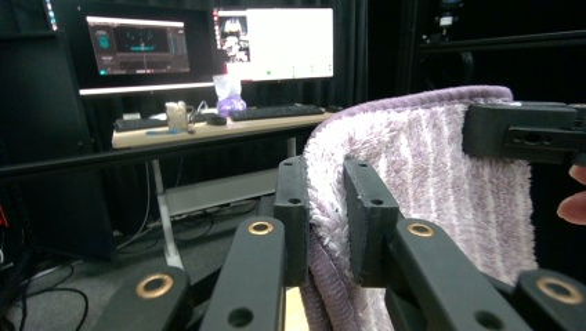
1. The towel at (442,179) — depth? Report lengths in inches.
5.3 in.
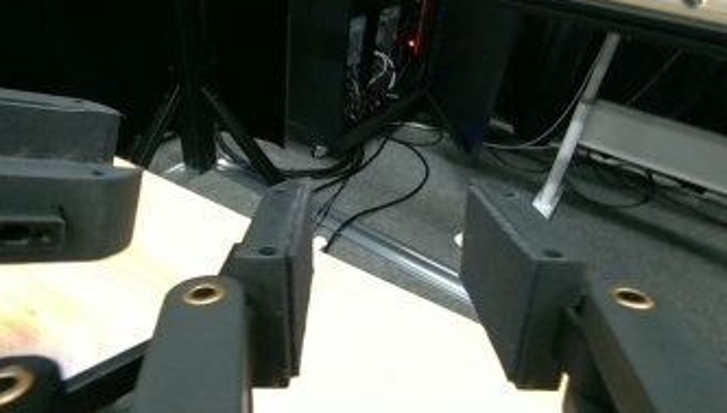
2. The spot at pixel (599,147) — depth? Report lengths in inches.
56.4 in.
